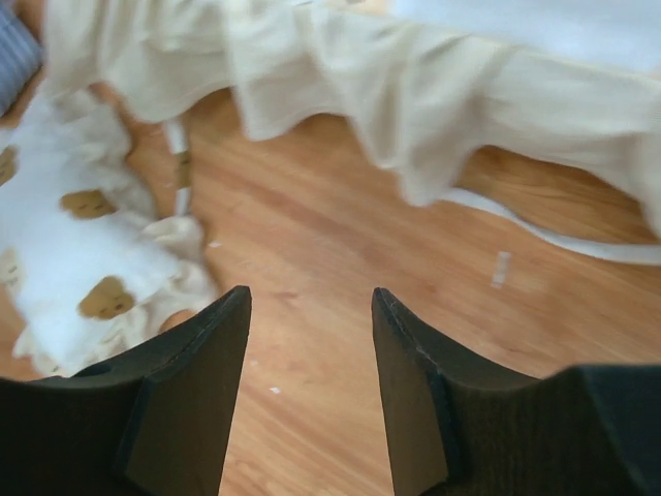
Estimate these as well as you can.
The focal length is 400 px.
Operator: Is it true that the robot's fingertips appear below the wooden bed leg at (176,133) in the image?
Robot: yes
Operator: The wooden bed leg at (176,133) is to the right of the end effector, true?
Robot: no
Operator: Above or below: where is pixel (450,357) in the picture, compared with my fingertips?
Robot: below
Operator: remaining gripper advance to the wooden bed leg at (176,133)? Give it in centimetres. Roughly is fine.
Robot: 21cm
